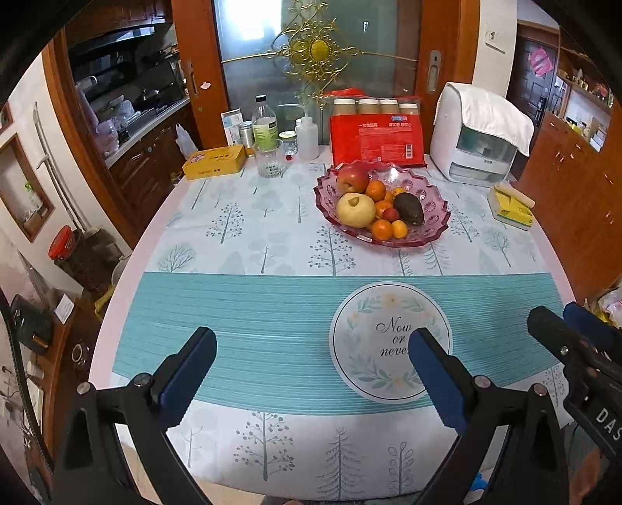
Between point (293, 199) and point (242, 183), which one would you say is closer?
point (293, 199)

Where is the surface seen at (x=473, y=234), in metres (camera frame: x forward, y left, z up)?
(0.468, -0.389, 0.070)

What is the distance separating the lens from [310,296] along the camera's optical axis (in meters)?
0.393

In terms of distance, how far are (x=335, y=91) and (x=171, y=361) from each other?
26.39 inches

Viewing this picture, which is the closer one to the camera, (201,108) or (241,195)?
(241,195)

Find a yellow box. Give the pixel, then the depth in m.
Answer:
(215, 162), 0.609 m

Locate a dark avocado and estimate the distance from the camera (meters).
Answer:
(408, 209), 0.437 meters

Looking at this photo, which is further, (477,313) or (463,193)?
(463,193)

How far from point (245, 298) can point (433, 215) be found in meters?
0.402

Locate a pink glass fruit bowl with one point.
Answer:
[437, 229]

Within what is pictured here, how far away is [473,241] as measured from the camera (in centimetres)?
45.3

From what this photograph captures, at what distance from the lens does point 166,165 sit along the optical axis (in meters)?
1.442

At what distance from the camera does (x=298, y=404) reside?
11.41 inches

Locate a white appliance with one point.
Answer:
(478,136)

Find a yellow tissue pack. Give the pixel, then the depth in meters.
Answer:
[509, 206], 0.459 meters

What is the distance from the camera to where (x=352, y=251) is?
44.6 centimetres

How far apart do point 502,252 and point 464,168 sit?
0.274m

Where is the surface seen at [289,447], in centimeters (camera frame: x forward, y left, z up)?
(25.1, 2.7, -24.7)

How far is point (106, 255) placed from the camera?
1113 mm

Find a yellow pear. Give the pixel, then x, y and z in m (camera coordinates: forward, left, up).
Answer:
(355, 210), at (0.405, -0.079, 0.093)

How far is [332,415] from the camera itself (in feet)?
0.912

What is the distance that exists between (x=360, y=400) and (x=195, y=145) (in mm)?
2052

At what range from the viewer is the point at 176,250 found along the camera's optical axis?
46.7 cm
